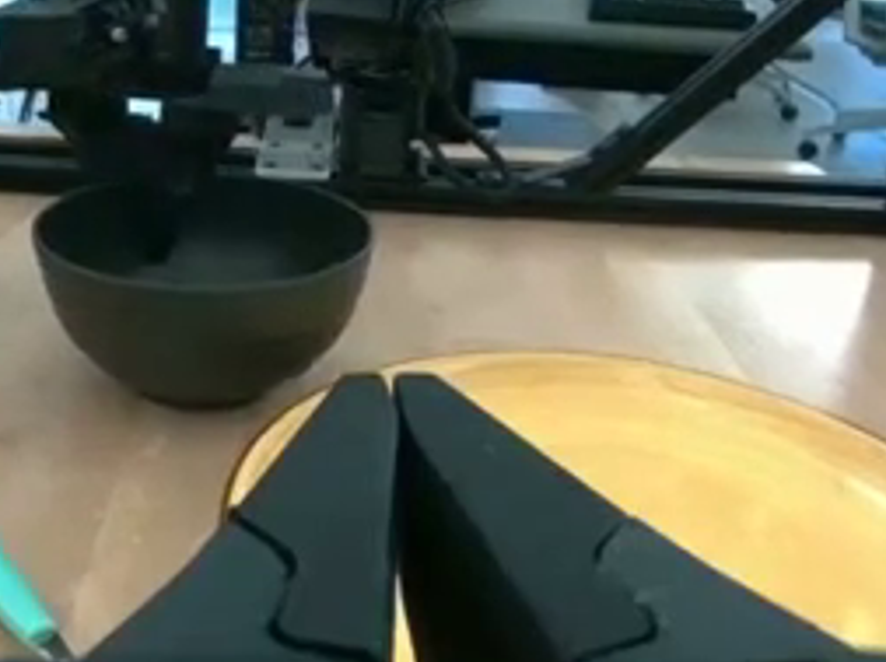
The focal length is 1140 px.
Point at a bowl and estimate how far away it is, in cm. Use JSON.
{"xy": [194, 348], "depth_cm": 45.2}
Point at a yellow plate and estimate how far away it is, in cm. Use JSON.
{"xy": [768, 485], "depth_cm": 43.4}
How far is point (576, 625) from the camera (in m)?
0.061
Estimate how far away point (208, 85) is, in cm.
50.5
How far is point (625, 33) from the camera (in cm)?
107.3
